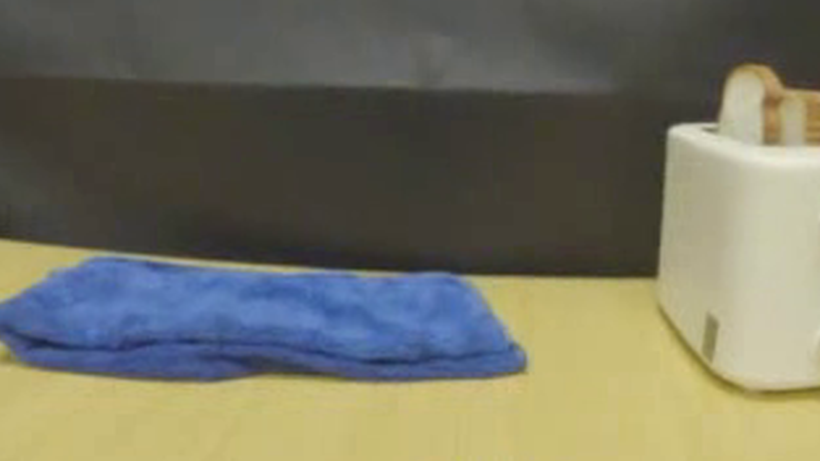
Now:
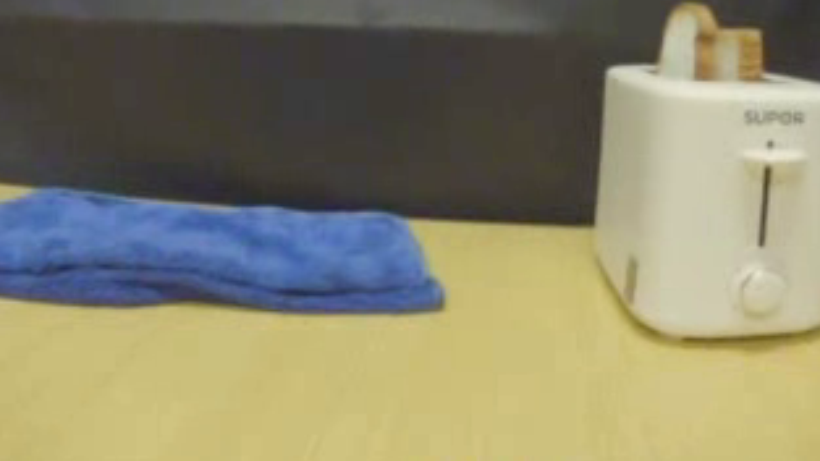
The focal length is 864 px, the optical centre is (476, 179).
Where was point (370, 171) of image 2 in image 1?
[428, 229]
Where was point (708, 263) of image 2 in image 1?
[788, 320]
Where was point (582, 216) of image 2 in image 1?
[643, 268]
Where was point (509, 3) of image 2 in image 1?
[567, 63]
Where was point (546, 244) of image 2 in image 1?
[610, 299]
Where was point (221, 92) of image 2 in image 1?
[274, 151]
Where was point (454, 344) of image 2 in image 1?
[542, 406]
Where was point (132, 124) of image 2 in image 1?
[181, 183]
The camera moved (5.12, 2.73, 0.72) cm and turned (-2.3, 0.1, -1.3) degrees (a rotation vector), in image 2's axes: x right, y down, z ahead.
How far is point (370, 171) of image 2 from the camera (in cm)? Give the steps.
Same point in image 1: (428, 229)
Lens distortion: small
With the camera's turn undone = (428, 229) rotated by (2.3, -0.1, 1.3) degrees = (426, 193)
Disparity in x = 426 − 370 = 56 px
Pixels from centre = 426 − 476 = -50 px
Depth = (focal length × move right − pixels from centre × move ahead) / disparity = (864 × 5.12 − (-50) × 0.72) / 56 = (4423.68 − (-36)) / 56 = 4459.68 / 56 = 79.6 cm
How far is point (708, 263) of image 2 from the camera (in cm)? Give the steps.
Same point in image 1: (788, 320)
Lens distortion: too large to triangulate
Depth by eye ≈ 48.3 cm
